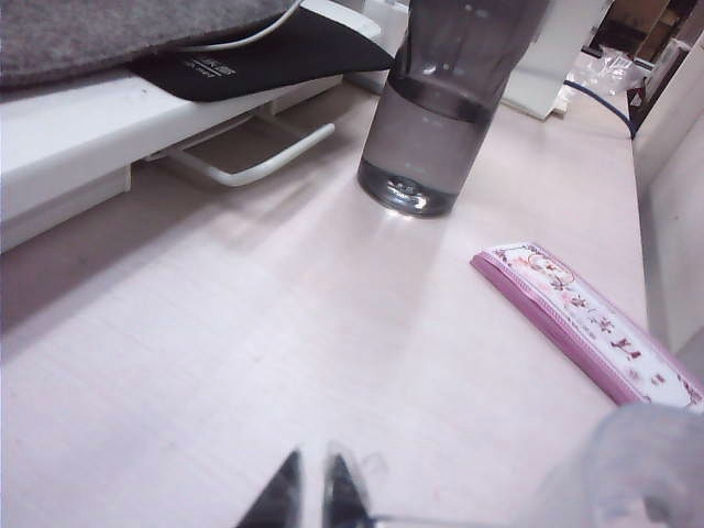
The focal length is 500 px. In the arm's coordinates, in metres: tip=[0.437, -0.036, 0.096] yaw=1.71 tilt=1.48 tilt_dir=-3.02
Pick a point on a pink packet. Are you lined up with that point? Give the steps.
Pink packet: pixel (583, 326)
Going straight down, the gripper lands: below the image
Error right in the image ≈ 0.142 m
Error up in the image ≈ 0.146 m
Image right, in the arm's axes = (cos(yaw), sin(yaw)) = (cos(1.71), sin(1.71)) = (-0.139, 0.990)
Image up, in the arm's axes = (-sin(yaw), cos(yaw)) = (-0.990, -0.139)
Move = error right · image right + error up · image up = 0.142 · (-0.139, 0.990) + 0.146 · (-0.990, -0.139) = (-0.164, 0.120) m
Goal = tip + move = (0.437, -0.036) + (-0.164, 0.120) = (0.273, 0.084) m
Distance to move = √((-0.164)² + 0.120²) = 0.203 m
Lined up (within 0.02 m)? 0.203 ≥ 0.02, so no
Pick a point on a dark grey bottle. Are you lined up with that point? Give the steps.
Dark grey bottle: pixel (440, 111)
Going straight down, the gripper lands: below the image
Error right in the image ≈ 0.050 m
Error up in the image ≈ 0.229 m
Image right, in the arm's axes = (cos(yaw), sin(yaw)) = (cos(1.71), sin(1.71)) = (-0.139, 0.990)
Image up, in the arm's axes = (-sin(yaw), cos(yaw)) = (-0.990, -0.139)
Move = error right · image right + error up · image up = 0.050 · (-0.139, 0.990) + 0.229 · (-0.990, -0.139) = (-0.234, 0.018) m
Goal = tip + move = (0.437, -0.036) + (-0.234, 0.018) = (0.203, -0.018) m
Distance to move = √((-0.234)² + 0.018²) = 0.235 m
Lined up (within 0.02 m)? 0.235 ≥ 0.02, so no
